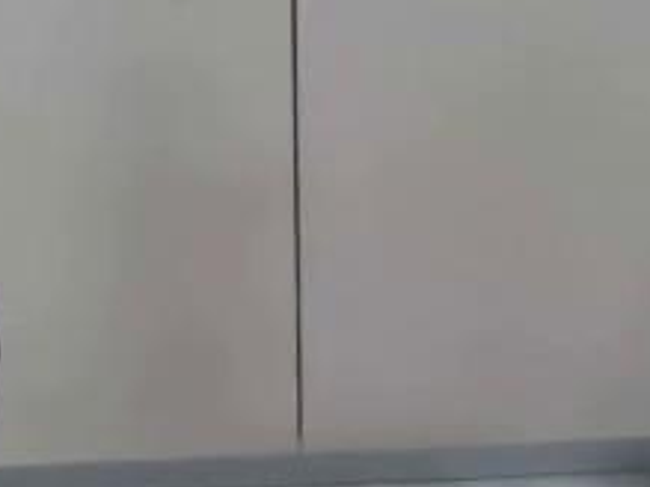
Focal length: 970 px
Which is further into the scene, point (x=556, y=479) or point (x=559, y=378)?
=> point (x=556, y=479)
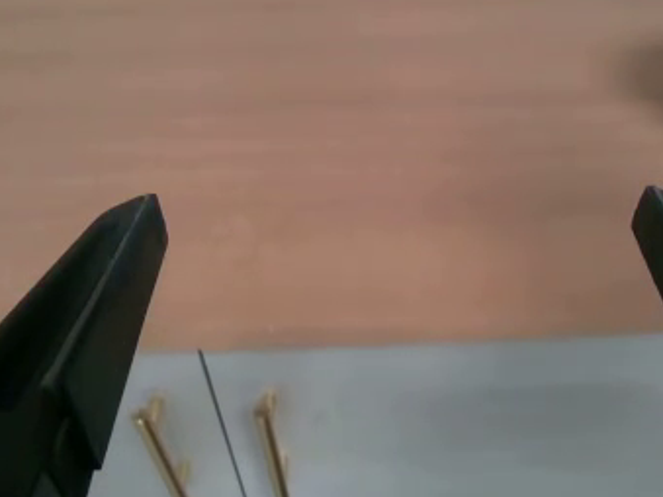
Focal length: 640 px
Which is further into the scene, point (x=173, y=155) or point (x=405, y=42)?
=> point (x=405, y=42)
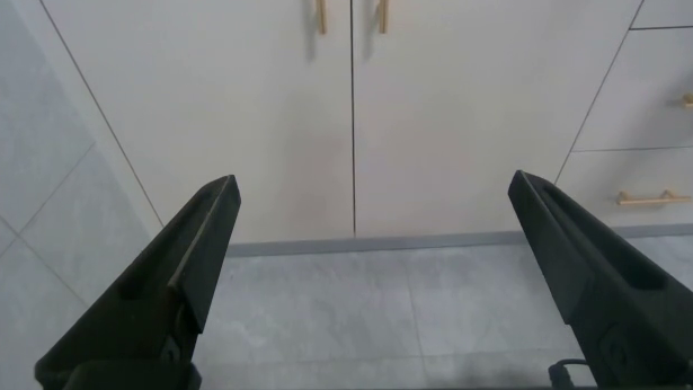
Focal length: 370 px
Which is further into the scene, point (x=96, y=152) or point (x=419, y=33)?
=> point (x=96, y=152)
